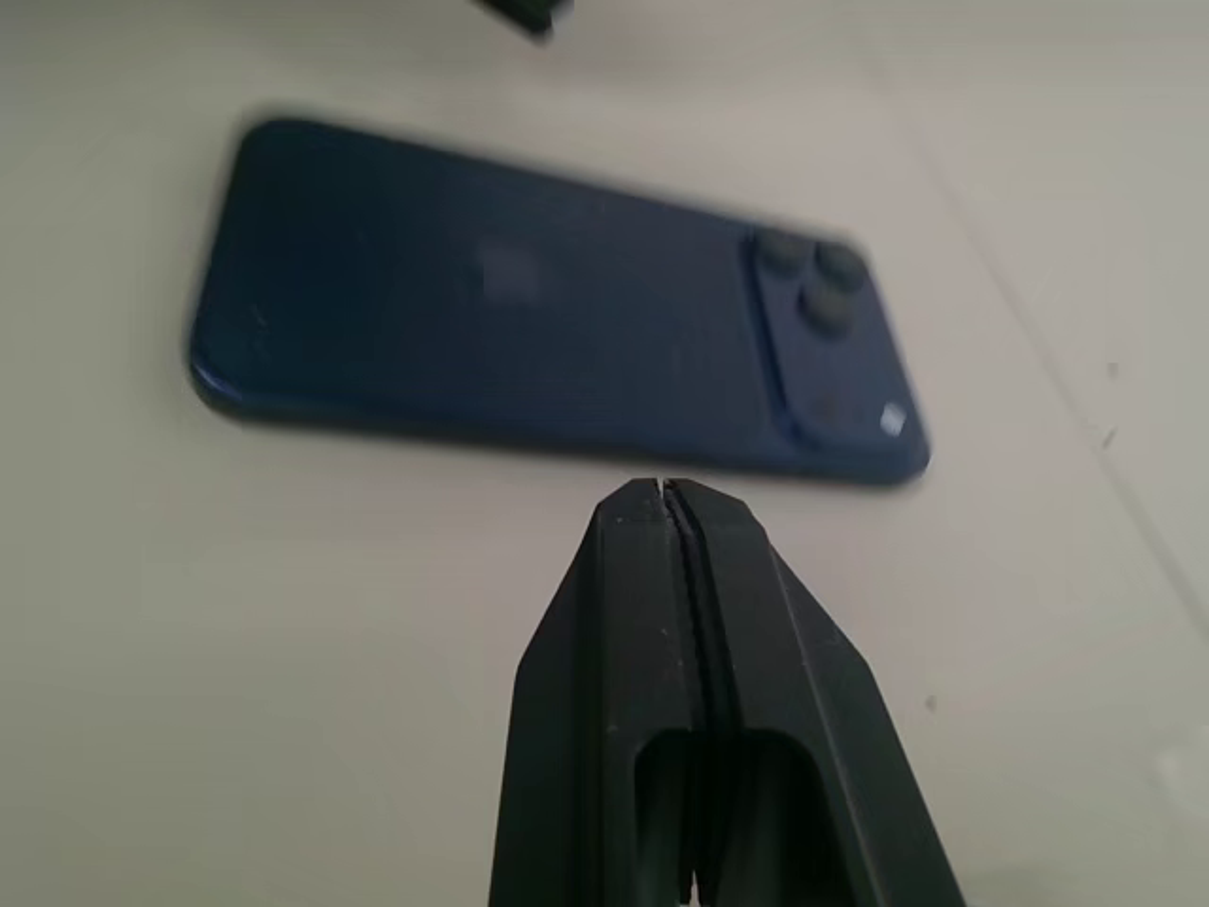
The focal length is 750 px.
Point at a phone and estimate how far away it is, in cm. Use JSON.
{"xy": [699, 363], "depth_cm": 17.3}
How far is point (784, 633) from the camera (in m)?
0.065
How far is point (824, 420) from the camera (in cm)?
17.6
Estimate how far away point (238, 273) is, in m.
0.140
